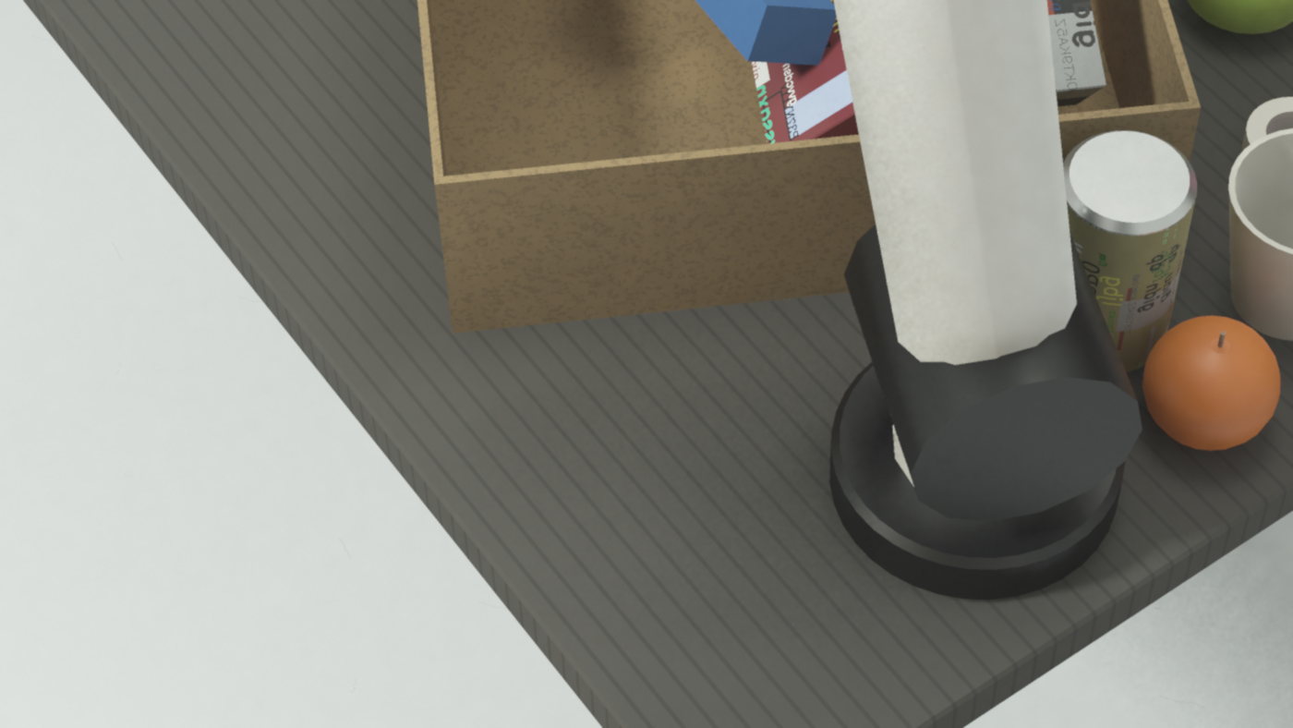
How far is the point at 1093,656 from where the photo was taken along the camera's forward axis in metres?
2.243

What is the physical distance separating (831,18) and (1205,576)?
0.970m

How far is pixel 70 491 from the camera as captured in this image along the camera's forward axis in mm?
2356

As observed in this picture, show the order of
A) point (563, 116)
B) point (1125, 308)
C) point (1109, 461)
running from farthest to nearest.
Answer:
point (563, 116), point (1125, 308), point (1109, 461)

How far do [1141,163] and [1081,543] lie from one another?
18.8 cm

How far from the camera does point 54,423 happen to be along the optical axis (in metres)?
2.398

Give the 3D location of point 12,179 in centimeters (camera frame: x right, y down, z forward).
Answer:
(-56.7, -16.5, 255.9)

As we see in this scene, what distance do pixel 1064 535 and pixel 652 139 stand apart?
34.5cm

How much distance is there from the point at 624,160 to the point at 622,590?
0.691 ft

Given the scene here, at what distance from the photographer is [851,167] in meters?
1.420

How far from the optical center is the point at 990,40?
1103 millimetres

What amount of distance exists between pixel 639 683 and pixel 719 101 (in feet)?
1.214

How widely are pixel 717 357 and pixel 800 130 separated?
0.125 m

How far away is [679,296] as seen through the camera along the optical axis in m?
1.487

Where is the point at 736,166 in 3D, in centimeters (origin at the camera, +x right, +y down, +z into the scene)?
(4.4, -9.7, 141.0)

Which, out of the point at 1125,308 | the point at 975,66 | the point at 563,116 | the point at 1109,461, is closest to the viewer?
the point at 975,66

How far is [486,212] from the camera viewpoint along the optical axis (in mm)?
1416

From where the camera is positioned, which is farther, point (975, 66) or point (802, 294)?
point (802, 294)

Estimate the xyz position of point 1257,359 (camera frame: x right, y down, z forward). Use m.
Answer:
(0.299, -0.002, 1.399)

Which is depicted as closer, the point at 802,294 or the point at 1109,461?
the point at 1109,461

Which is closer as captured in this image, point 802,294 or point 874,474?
point 874,474

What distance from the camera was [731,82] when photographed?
158.7cm

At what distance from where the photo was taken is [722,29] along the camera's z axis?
1.465 m
